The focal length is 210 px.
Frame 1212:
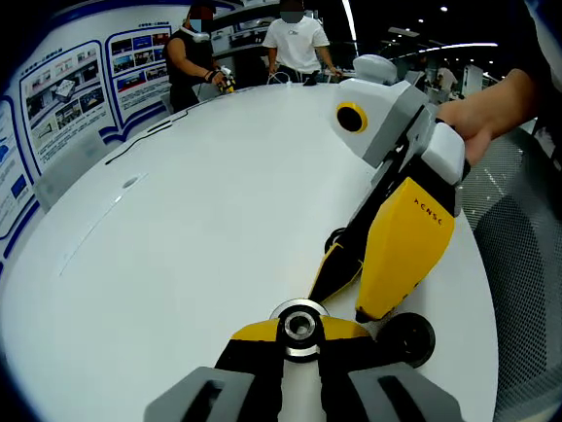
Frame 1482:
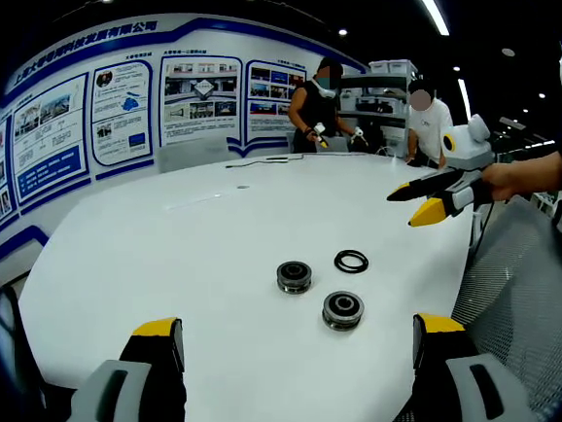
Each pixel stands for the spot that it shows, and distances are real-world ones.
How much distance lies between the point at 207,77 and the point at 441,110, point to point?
87.0 in
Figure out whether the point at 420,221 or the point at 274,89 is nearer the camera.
The point at 420,221
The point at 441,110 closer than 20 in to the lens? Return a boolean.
False
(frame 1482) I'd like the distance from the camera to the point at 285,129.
104.8 in
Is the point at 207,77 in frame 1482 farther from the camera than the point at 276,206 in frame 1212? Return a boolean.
True
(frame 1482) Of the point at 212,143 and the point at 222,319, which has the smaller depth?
The point at 222,319
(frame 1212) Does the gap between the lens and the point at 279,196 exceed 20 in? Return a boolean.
False
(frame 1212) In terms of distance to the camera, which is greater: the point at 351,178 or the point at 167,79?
The point at 167,79
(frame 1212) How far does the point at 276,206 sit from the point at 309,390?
7.4 in
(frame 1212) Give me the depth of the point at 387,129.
5.1 in
